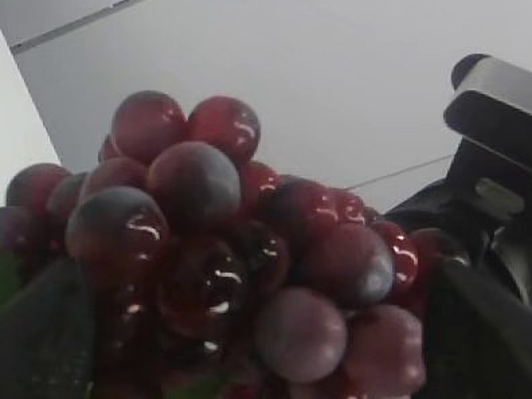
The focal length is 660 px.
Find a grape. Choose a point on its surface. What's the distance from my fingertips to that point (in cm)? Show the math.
Where the fingertips would meet: pixel (262, 328), depth ~ 12.0 cm
Grape: pixel (298, 335), depth ~ 13.7 cm
Ahead = object depth - fingertip depth = 13.7 - 12.0 = 1.7 cm
Right of the fingertips ~ 0.8 cm
Down from the fingertips ~ 0.7 cm
Straight-line distance = sqrt(ahead**2 + right**2 + down**2) = sqrt(1.7**2 + 0.8**2 + 0.7**2) = 2.0 cm
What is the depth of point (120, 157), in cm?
16.3
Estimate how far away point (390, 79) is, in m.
0.833
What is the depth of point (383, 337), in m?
0.143
